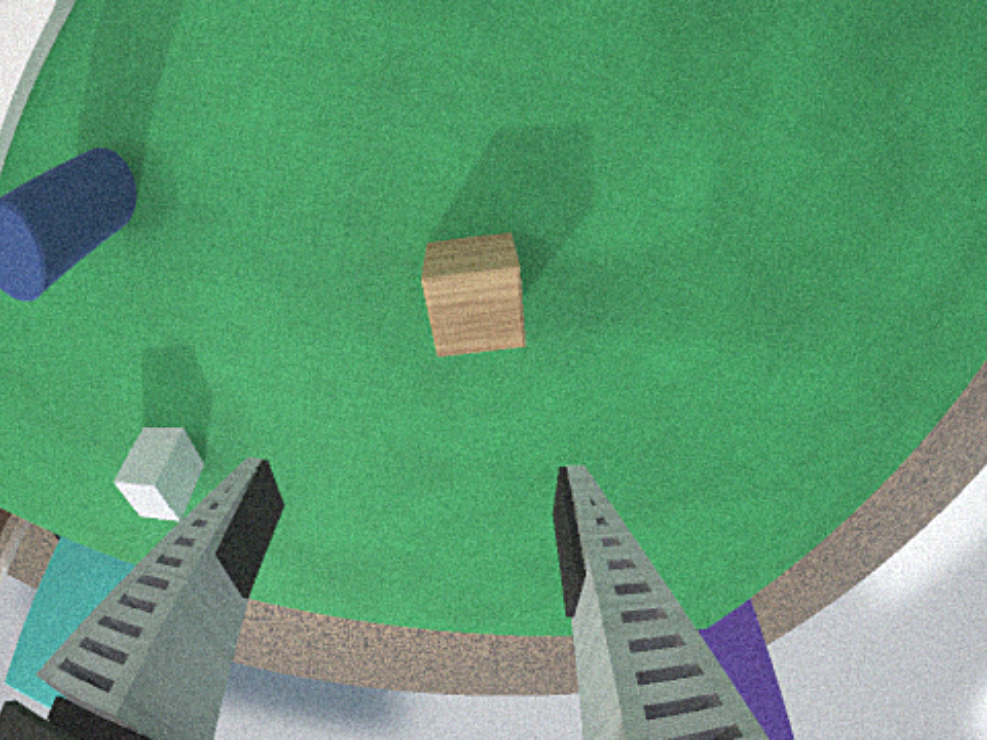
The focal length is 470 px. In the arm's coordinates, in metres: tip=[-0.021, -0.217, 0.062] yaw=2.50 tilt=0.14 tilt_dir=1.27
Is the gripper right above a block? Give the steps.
Block: at (161, 473)
Spot straight below the gripper: (429, 289)
Error right in the picture ≈ -0.140 m
Error up in the picture ≈ -0.073 m
Picture right, in the arm's axes = (cos(yaw), sin(yaw)) = (cos(2.50), sin(2.50)) = (-0.801, 0.598)
Picture up, in the arm's axes = (-sin(yaw), cos(yaw)) = (-0.598, -0.801)
Move = error right × picture right + error up × picture up = -0.140 × (-0.801, 0.598) + (-0.073) × (-0.598, -0.801) = (0.156, -0.025) m
New position = tip + move = (-0.021, -0.217) + (0.156, -0.025) = (0.135, -0.242) m
Length of the move = √(0.156² + (-0.025)²) = 0.158 m
Lined up (within 0.02 m)? 0.158 ≥ 0.02, so no
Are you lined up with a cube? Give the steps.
Cube: at (473, 294)
Spot straight below the gripper: (429, 289)
Error right in the picture ≈ 0.016 m
Error up in the picture ≈ 0.013 m
Picture right, in the arm's axes = (cos(yaw), sin(yaw)) = (cos(2.50), sin(2.50)) = (-0.801, 0.598)
Picture up, in the arm's axes = (-sin(yaw), cos(yaw)) = (-0.598, -0.801)
Move = error right × picture right + error up × picture up = 0.016 × (-0.801, 0.598) + 0.013 × (-0.598, -0.801) = (-0.021, -0.001) m
New position = tip + move = (-0.021, -0.217) + (-0.021, -0.001) = (-0.042, -0.218) m
Length of the move = √((-0.021)² + (-0.001)²) = 0.021 m
Lined up (within 0.02 m)? 0.021 ≥ 0.02, so no
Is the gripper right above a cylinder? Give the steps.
Cylinder: at (56, 220)
Spot straight below the gripper: (429, 289)
Error right in the picture ≈ -0.112 m
Error up in the picture ≈ 0.060 m
Picture right, in the arm's axes = (cos(yaw), sin(yaw)) = (cos(2.50), sin(2.50)) = (-0.801, 0.598)
Picture up, in the arm's axes = (-sin(yaw), cos(yaw)) = (-0.598, -0.801)
Move = error right × picture right + error up × picture up = -0.112 × (-0.801, 0.598) + 0.060 × (-0.598, -0.801) = (0.054, -0.115) m
New position = tip + move = (-0.021, -0.217) + (0.054, -0.115) = (0.033, -0.332) m
Length of the move = √(0.054² + (-0.115)²) = 0.127 m
Lined up (within 0.02 m)? 0.127 ≥ 0.02, so no
